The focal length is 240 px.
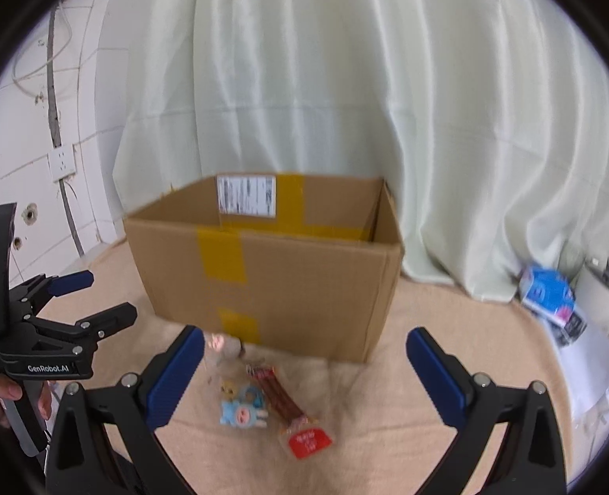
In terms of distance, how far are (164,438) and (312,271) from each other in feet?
0.805

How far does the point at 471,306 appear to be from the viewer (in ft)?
1.136

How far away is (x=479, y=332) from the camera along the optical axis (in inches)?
11.53

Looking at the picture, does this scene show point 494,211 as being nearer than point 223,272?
No

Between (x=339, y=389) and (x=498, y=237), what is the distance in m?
0.442

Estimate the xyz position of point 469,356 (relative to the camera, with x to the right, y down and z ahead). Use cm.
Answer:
(23.4, 15.2, 25.7)

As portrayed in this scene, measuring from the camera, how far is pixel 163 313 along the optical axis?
0.317m

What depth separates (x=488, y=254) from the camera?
0.329 metres

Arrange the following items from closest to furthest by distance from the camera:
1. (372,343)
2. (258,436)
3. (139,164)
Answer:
1. (258,436)
2. (372,343)
3. (139,164)

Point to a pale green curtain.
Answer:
[344, 108]

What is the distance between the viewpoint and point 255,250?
214 millimetres

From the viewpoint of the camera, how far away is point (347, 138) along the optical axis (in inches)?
15.35

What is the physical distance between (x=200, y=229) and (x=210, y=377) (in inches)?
6.95

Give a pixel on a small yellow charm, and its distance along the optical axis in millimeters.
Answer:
[229,387], 230 millimeters

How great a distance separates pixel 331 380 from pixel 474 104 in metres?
0.436

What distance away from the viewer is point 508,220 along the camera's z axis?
36.6 centimetres

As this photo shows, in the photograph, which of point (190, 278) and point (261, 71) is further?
point (261, 71)

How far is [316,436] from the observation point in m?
0.187

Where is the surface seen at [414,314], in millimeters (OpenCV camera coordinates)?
(173, 104, 340)
